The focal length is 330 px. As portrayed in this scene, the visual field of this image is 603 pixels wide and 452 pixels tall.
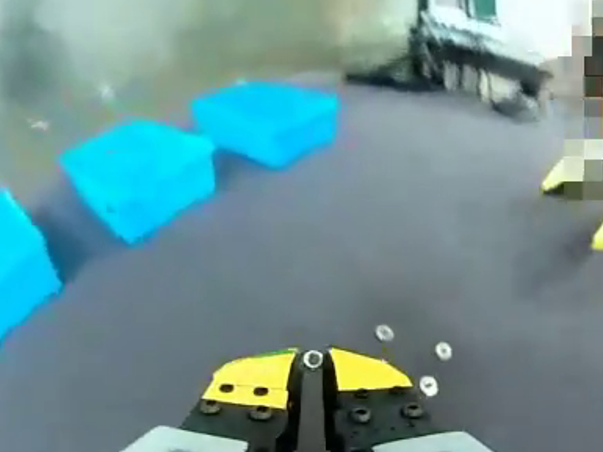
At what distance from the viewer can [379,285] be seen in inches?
8.86

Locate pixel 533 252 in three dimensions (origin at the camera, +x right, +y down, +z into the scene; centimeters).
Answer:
(20.0, 2.5, 23.7)

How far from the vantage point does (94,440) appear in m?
0.131

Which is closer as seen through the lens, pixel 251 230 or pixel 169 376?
pixel 169 376

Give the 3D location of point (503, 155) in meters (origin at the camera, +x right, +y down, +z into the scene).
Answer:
(0.274, -0.094, 0.386)

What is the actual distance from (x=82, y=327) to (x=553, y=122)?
2.659 feet

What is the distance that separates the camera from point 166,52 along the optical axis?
487mm

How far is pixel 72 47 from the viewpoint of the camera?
353 millimetres

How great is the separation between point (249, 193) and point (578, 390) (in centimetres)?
32.5

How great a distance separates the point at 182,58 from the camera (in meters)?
0.518

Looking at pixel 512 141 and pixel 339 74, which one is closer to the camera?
pixel 512 141

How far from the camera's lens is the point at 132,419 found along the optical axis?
146mm

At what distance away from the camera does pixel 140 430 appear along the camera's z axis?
0.141 m

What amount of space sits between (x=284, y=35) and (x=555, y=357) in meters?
0.762

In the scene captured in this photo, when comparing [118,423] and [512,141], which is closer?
[118,423]

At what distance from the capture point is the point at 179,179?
28.4 cm

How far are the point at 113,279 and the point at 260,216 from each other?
0.140 m

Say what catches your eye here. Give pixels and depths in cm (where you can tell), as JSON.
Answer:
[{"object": "washer", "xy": [310, 358]}, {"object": "dark grey tabletop", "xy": [433, 226], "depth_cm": 27.5}]
